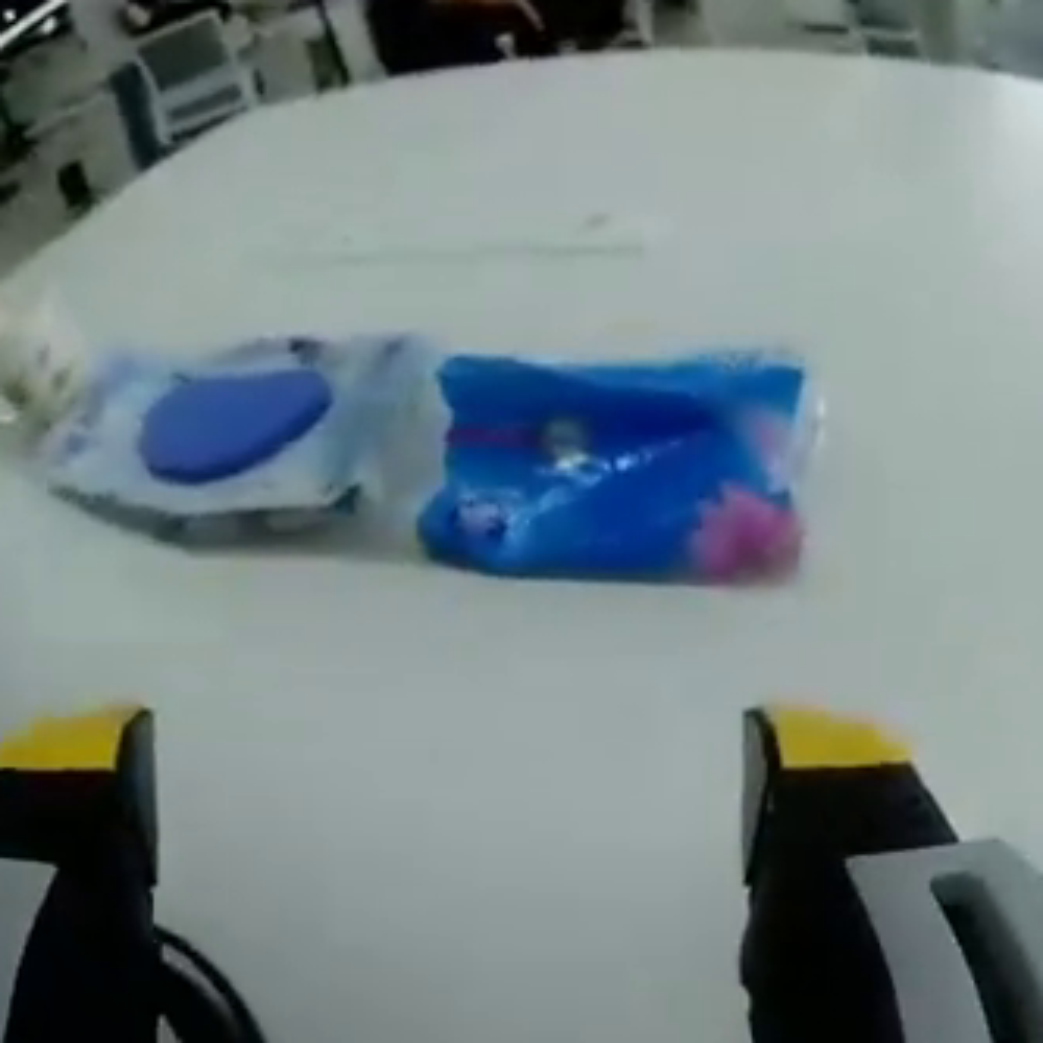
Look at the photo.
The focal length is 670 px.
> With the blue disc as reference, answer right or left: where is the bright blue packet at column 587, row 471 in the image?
right
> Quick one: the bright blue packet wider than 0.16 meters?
no
